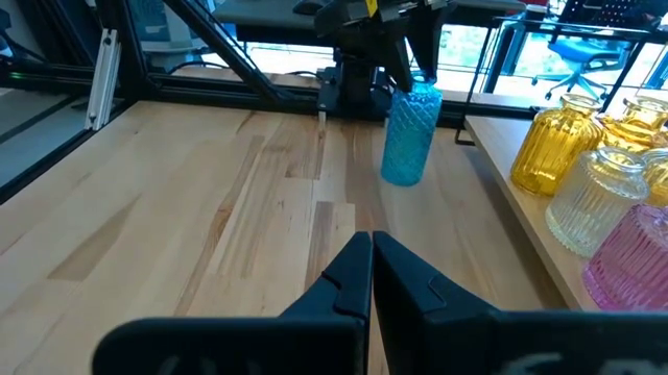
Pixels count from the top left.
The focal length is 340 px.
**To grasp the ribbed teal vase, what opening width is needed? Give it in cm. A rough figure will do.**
Around 5 cm

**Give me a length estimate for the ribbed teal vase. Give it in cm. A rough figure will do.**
Around 13 cm

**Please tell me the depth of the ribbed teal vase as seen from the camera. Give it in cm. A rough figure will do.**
Around 36 cm

